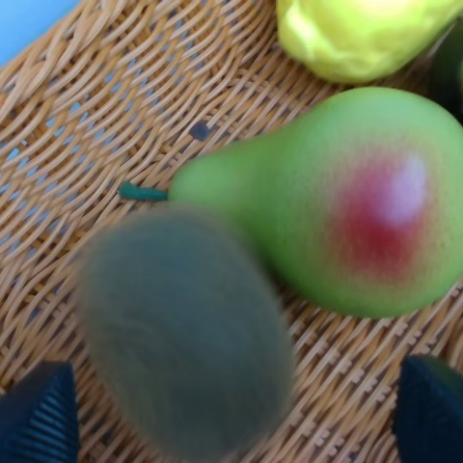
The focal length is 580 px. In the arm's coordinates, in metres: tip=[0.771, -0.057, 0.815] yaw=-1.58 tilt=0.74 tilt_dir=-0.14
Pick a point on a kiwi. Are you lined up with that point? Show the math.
Kiwi: at (185, 342)
Spot straight below the gripper: (216, 389)
Offset right in the picture ≈ -0.008 m
Offset up in the picture ≈ 0.012 m
Picture right, in the arm's axes = (cos(yaw), sin(yaw)) = (cos(-1.58), sin(-1.58)) = (-0.009, -1.000)
Picture up, in the arm's axes = (-sin(yaw), cos(yaw)) = (1.000, -0.009)
Move = offset right × picture right + offset up × picture up = -0.008 × (-0.009, -1.000) + 0.012 × (1.000, -0.009) = (0.012, 0.008) m
New position = tip + move = (0.771, -0.057) + (0.012, 0.008) = (0.783, -0.049) m
Distance to move = √(0.012² + 0.008²) = 0.014 m
Lined up (within 0.02 m)? 0.014 < 0.02, so yes
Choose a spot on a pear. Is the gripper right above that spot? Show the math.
Pear: at (359, 203)
Spot straight below the gripper: (216, 389)
Offset right in the picture ≈ 0.038 m
Offset up in the picture ≈ 0.048 m
Picture right, in the arm's axes = (cos(yaw), sin(yaw)) = (cos(-1.58), sin(-1.58)) = (-0.009, -1.000)
Picture up, in the arm's axes = (-sin(yaw), cos(yaw)) = (1.000, -0.009)
Move = offset right × picture right + offset up × picture up = 0.038 × (-0.009, -1.000) + 0.048 × (1.000, -0.009) = (0.048, -0.038) m
New position = tip + move = (0.771, -0.057) + (0.048, -0.038) = (0.819, -0.095) m
Distance to move = √(0.048² + (-0.038)²) = 0.061 m
Lined up (within 0.02 m)? 0.061 ≥ 0.02, so no
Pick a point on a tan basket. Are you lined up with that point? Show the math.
Tan basket: at (21, 193)
Spot straight below the gripper: (216, 389)
Offset right in the picture ≈ -0.062 m
Offset up in the picture ≈ 0.066 m
Picture right, in the arm's axes = (cos(yaw), sin(yaw)) = (cos(-1.58), sin(-1.58)) = (-0.009, -1.000)
Picture up, in the arm's axes = (-sin(yaw), cos(yaw)) = (1.000, -0.009)
Move = offset right × picture right + offset up × picture up = -0.062 × (-0.009, -1.000) + 0.066 × (1.000, -0.009) = (0.067, 0.061) m
New position = tip + move = (0.771, -0.057) + (0.067, 0.061) = (0.838, 0.004) m
Distance to move = √(0.067² + 0.061²) = 0.091 m
Lined up (within 0.02 m)? 0.091 ≥ 0.02, so no
